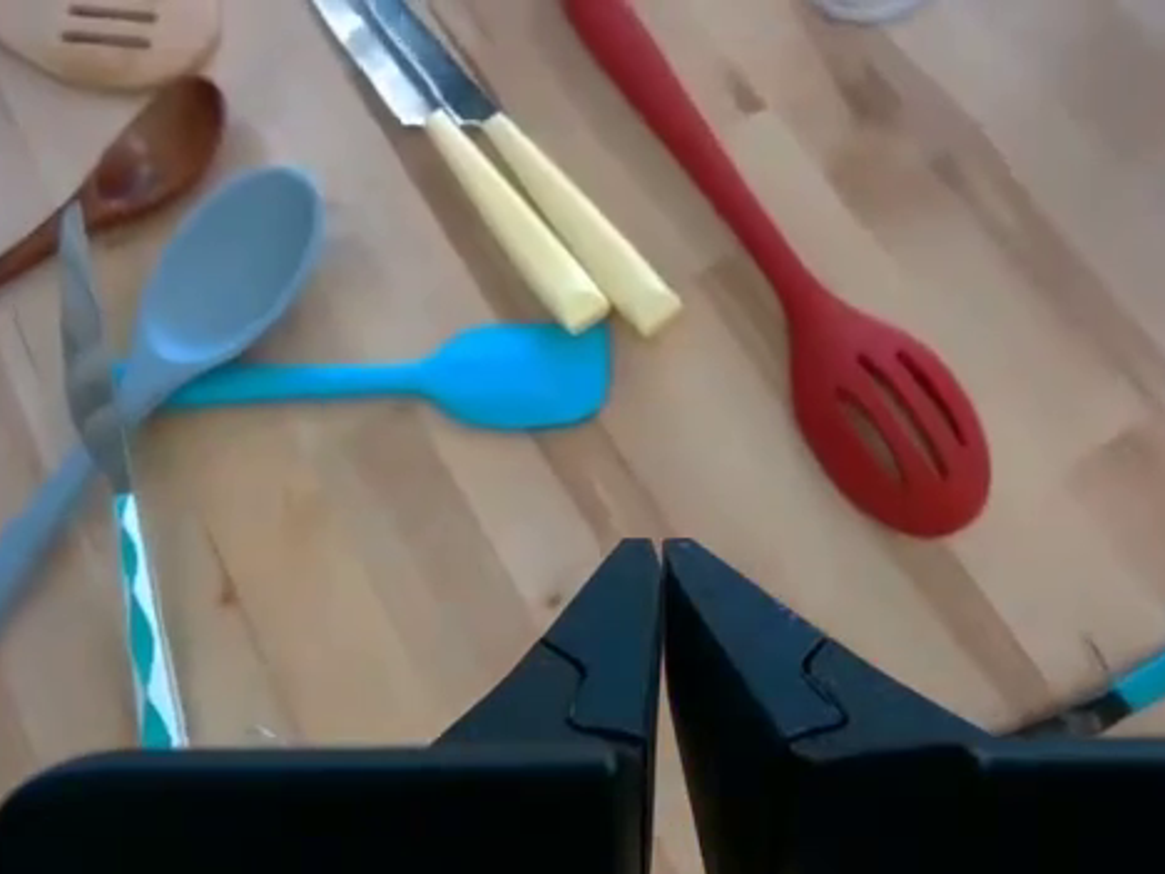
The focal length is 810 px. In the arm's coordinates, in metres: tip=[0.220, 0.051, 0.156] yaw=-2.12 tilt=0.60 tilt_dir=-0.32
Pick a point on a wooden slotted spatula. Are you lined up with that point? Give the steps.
Wooden slotted spatula: pixel (115, 46)
Going straight down, the gripper lands at: (709, 608)
Offset right in the image: about -0.240 m
Offset up in the image: about 0.232 m
Image right, in the arm's axes = (cos(yaw), sin(yaw)) = (cos(-2.12), sin(-2.12)) = (-0.522, -0.853)
Image up, in the arm's axes = (-sin(yaw), cos(yaw)) = (0.853, -0.522)
Move = offset right * image right + offset up * image up = -0.240 * (-0.522, -0.853) + 0.232 * (0.853, -0.522) = (0.323, 0.084) m
New position = tip + move = (0.220, 0.051) + (0.323, 0.084) = (0.543, 0.135) m
Length of the move = sqrt(0.323^2 + 0.084^2) = 0.334 m
Lined up (within 0.02 m)? 0.334 >= 0.02, so no
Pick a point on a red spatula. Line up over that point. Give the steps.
Red spatula: pixel (879, 394)
Going straight down, the gripper lands at: (709, 608)
Offset right in the image: about 0.060 m
Offset up in the image: about 0.069 m
Image right, in the arm's axes = (cos(yaw), sin(yaw)) = (cos(-2.12), sin(-2.12)) = (-0.522, -0.853)
Image up, in the arm's axes = (-sin(yaw), cos(yaw)) = (0.853, -0.522)
Move = offset right * image right + offset up * image up = 0.060 * (-0.522, -0.853) + 0.069 * (0.853, -0.522) = (0.028, -0.087) m
New position = tip + move = (0.220, 0.051) + (0.028, -0.087) = (0.248, -0.036) m
Length of the move = sqrt(0.028^2 + (-0.087)^2) = 0.091 m
Lined up already (within 0.02 m)? 0.091 >= 0.02, so no
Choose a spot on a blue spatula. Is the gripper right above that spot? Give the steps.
Blue spatula: pixel (519, 374)
Going straight down, the gripper lands at: (709, 608)
Offset right in the image: about -0.064 m
Offset up in the image: about 0.082 m
Image right, in the arm's axes = (cos(yaw), sin(yaw)) = (cos(-2.12), sin(-2.12)) = (-0.522, -0.853)
Image up, in the arm's axes = (-sin(yaw), cos(yaw)) = (0.853, -0.522)
Move = offset right * image right + offset up * image up = -0.064 * (-0.522, -0.853) + 0.082 * (0.853, -0.522) = (0.103, 0.012) m
New position = tip + move = (0.220, 0.051) + (0.103, 0.012) = (0.323, 0.063) m
Length of the move = sqrt(0.103^2 + 0.012^2) = 0.104 m
Lined up (within 0.02 m)? 0.104 >= 0.02, so no
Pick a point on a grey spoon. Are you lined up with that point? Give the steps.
Grey spoon: pixel (237, 260)
Going straight down, the gripper lands at: (709, 608)
Offset right in the image: about -0.168 m
Offset up in the image: about 0.125 m
Image right, in the arm's axes = (cos(yaw), sin(yaw)) = (cos(-2.12), sin(-2.12)) = (-0.522, -0.853)
Image up, in the arm's axes = (-sin(yaw), cos(yaw)) = (0.853, -0.522)
Move = offset right * image right + offset up * image up = -0.168 * (-0.522, -0.853) + 0.125 * (0.853, -0.522) = (0.194, 0.078) m
New position = tip + move = (0.220, 0.051) + (0.194, 0.078) = (0.414, 0.129) m
Length of the move = sqrt(0.194^2 + 0.078^2) = 0.209 m
Lined up (within 0.02 m)? 0.209 >= 0.02, so no
